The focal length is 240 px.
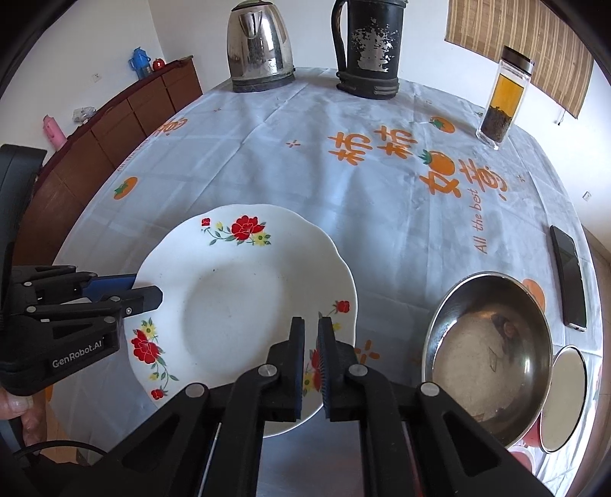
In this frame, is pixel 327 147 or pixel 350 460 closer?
pixel 350 460

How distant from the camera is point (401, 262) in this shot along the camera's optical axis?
0.20 m

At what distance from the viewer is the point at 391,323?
0.18m

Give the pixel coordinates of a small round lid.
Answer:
(563, 398)

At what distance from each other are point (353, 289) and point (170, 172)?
322mm

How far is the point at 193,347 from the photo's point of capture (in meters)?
0.16

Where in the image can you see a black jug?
[369, 50]

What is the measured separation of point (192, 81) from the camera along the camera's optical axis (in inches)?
62.50

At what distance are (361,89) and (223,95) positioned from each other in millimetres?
329

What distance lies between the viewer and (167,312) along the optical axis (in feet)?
0.54

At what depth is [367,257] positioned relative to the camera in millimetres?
208

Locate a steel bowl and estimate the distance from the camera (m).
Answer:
[489, 359], 0.139 m

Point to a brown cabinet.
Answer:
(115, 126)

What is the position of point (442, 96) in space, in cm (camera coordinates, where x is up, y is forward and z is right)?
(43.1, 41.7, 34.9)

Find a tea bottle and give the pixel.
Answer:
[504,99]

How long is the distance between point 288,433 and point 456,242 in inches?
9.37

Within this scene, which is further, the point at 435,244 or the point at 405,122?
the point at 405,122

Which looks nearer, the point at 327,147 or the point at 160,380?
the point at 160,380

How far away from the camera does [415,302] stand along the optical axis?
7.28 inches

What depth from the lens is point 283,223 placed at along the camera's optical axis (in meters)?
0.18

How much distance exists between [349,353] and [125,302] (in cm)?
13.8

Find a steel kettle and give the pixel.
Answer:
(260, 46)

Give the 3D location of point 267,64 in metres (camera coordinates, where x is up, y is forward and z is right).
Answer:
(0.449, 0.382, -0.091)
